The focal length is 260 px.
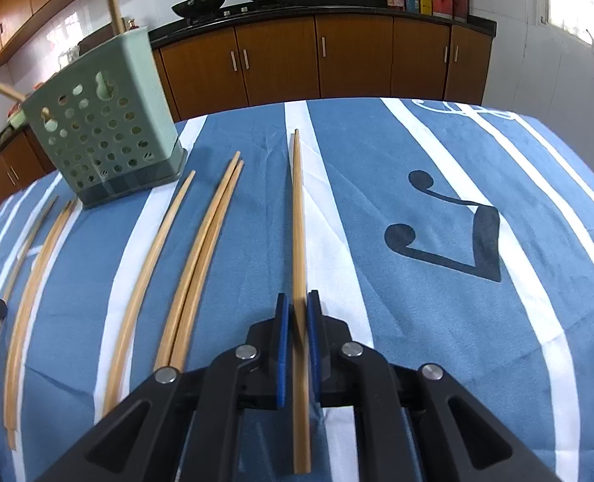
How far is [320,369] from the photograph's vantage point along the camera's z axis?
0.073 meters

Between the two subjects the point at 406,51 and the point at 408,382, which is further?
the point at 406,51

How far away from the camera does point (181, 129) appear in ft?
0.959

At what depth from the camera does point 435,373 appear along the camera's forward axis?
63mm

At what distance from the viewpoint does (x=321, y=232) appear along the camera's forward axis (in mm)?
163

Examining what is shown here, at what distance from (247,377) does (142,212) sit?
18.4cm

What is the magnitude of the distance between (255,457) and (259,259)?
11.0 centimetres

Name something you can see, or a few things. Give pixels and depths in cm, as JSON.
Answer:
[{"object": "gripped chopstick", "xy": [297, 216], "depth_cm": 17.0}]

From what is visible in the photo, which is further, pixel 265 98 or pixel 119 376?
pixel 265 98

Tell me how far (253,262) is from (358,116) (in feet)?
0.720

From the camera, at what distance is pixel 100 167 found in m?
0.185

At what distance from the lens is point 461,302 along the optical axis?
4.80 inches

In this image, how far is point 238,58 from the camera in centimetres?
100.9

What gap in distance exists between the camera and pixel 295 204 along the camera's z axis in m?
0.179

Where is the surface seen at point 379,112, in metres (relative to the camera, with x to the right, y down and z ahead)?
(0.101, -0.156, 0.278)

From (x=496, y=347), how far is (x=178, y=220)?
0.226m

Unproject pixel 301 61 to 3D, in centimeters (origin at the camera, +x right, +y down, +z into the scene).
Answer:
(2.0, -89.1, 106.9)

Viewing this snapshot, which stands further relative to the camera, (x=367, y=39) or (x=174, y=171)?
(x=367, y=39)
